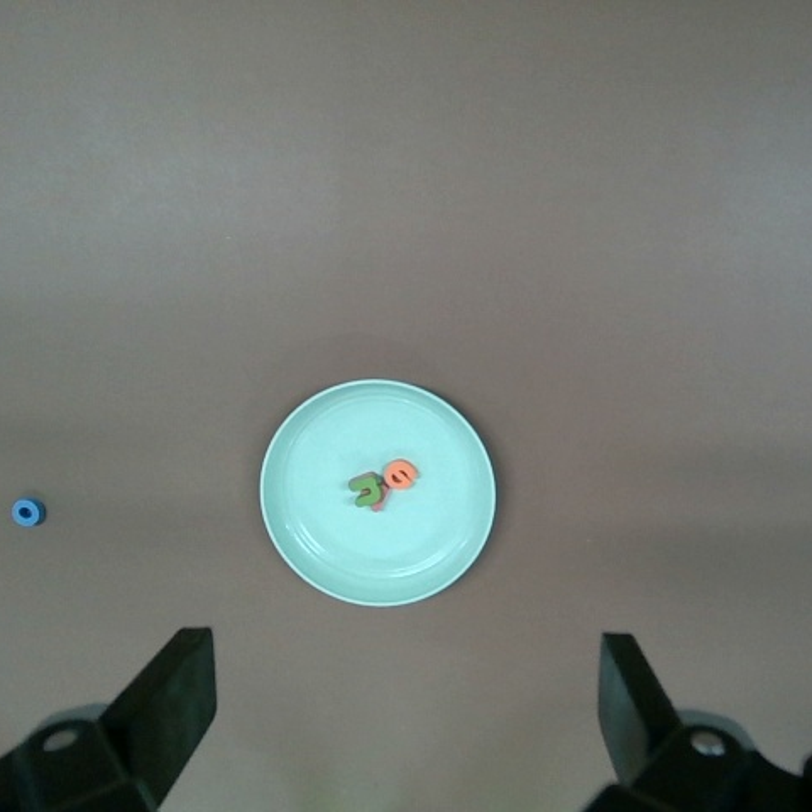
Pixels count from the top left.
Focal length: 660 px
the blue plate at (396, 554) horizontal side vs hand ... left
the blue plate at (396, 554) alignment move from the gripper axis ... left: 0.038 meters and down: 0.118 meters
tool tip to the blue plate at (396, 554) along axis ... 0.409 meters
